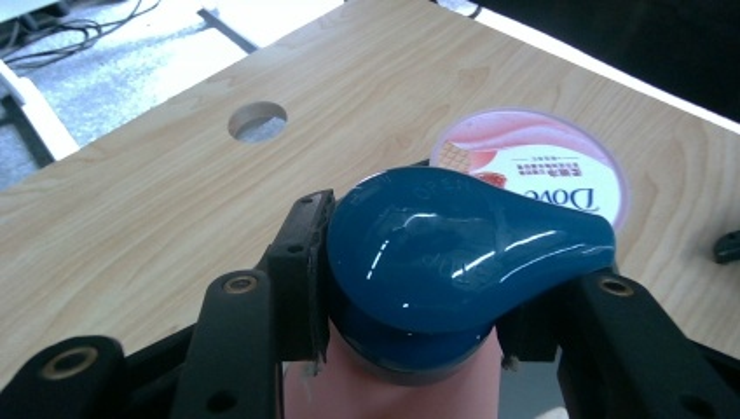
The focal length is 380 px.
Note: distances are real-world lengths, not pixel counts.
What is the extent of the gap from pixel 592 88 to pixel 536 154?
19.5 cm

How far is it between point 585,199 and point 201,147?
0.273 m

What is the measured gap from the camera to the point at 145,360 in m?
0.063

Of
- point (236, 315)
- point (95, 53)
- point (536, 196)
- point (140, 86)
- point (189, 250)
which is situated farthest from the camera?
point (95, 53)

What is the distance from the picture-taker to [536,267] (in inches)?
2.75

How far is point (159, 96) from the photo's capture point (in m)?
1.261

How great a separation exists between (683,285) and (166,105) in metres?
0.411

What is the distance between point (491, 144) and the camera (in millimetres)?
199

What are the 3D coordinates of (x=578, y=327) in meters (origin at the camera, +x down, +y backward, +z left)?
(0.021, -0.066, -0.037)

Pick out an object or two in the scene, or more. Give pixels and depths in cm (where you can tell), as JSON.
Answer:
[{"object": "pink bottle", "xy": [393, 388]}, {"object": "Dove tub", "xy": [559, 171], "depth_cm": 18.8}]

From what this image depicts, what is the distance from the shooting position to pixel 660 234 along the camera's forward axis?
0.249 m

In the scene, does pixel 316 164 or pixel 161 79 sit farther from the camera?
pixel 161 79

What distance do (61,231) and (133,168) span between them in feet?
0.212

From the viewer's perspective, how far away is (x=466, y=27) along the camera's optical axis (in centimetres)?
38.8

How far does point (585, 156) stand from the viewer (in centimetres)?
19.3

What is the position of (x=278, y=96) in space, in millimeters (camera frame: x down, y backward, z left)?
(-101, -337, 82)

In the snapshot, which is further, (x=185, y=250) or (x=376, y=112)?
(x=376, y=112)

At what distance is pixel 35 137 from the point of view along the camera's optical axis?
1.168 meters
